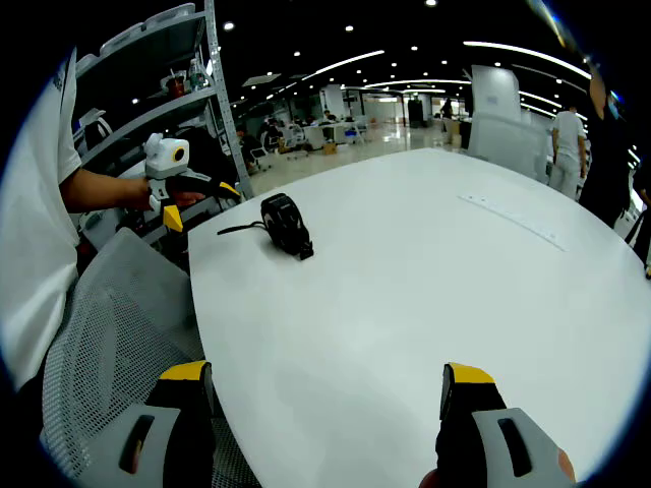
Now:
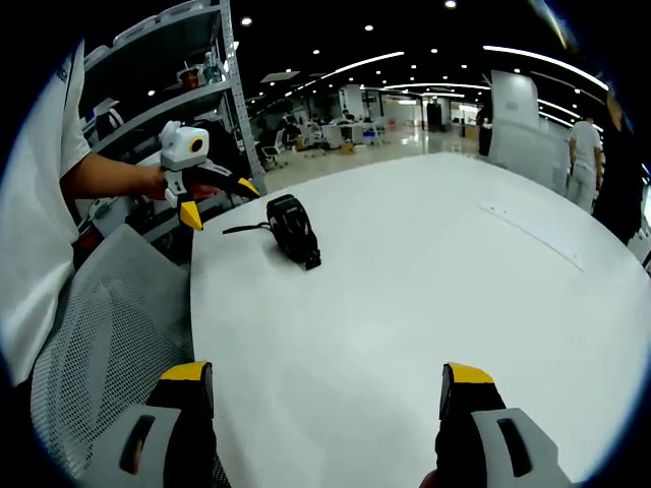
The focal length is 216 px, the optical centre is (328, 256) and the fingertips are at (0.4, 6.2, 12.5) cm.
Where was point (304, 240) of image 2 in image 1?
[297, 234]
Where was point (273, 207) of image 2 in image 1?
[267, 205]
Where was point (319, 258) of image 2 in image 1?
[311, 249]
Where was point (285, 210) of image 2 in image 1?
[279, 207]
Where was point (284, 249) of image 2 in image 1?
[279, 243]
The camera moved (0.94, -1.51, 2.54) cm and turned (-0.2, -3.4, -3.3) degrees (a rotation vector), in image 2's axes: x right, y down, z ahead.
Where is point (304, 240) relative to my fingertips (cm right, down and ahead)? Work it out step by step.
Same point in image 1: (297, 234)
Lens distortion: small
With the camera's turn undone = (297, 234) rotated by (0.2, 3.4, 3.3) degrees = (311, 232)
Parallax in y = 232 - 240 = -8 px, too small to triangulate
Depth by eye ≈ 30.8 cm
Right of the camera = (x - centre x) × depth / focal length = (304 - 328) × 30.8 / 216 = -3.4 cm
Down from the camera = (y - centre y) × depth / focal length = (240 - 256) × 30.8 / 216 = -2.3 cm
Offset = (right, down, depth) - fingertips = (-3.4, -2.3, 30.8) - (0.4, 6.2, 12.5) = (-3.8, -8.5, 18.3) cm
Between the fingers? no
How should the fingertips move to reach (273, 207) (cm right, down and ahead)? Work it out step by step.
Same point in image 1: (267, 205)
Lens distortion: too large to triangulate
Depth by eye ≈ 31.5 cm
Right of the camera ≈ -8.4 cm
Down from the camera ≈ -7.5 cm
Offset = (right, down, depth) - fingertips = (-8.4, -7.5, 31.5) - (0.4, 6.2, 12.5) = (-8.8, -13.7, 19.0) cm
Between the fingers? no
